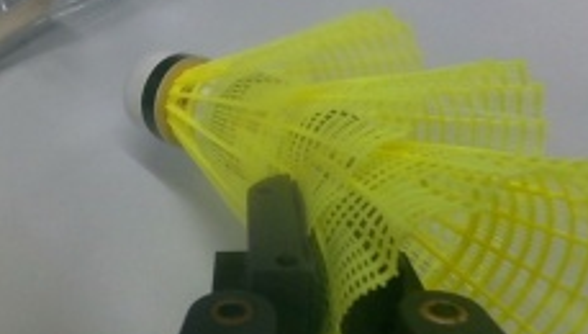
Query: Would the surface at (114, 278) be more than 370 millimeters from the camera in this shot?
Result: no
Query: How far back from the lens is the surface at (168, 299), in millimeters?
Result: 148 millimeters
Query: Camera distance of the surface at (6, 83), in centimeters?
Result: 19.6 centimeters
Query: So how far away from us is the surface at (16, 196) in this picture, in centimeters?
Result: 16.9 centimeters
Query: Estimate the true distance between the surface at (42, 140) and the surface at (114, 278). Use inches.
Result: 2.4 inches
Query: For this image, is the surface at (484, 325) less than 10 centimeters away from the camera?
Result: yes
